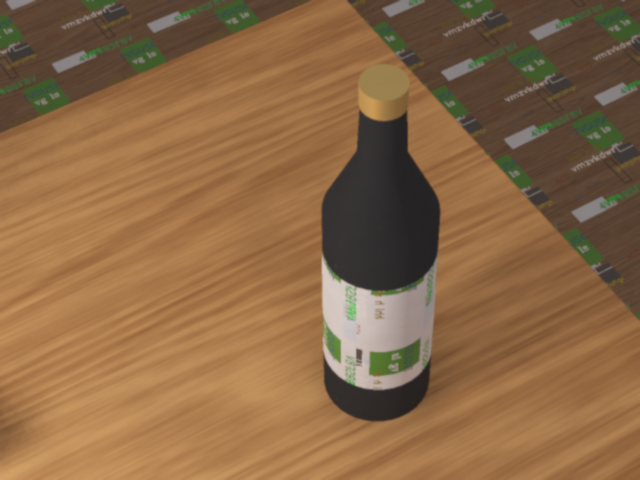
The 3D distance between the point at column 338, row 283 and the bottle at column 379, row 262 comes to 0.05 metres.
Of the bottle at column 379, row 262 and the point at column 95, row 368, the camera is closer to the bottle at column 379, row 262.
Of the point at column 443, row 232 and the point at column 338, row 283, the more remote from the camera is the point at column 443, row 232.
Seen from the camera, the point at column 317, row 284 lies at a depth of 1.31 metres.
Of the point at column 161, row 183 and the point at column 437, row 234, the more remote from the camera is the point at column 161, row 183.
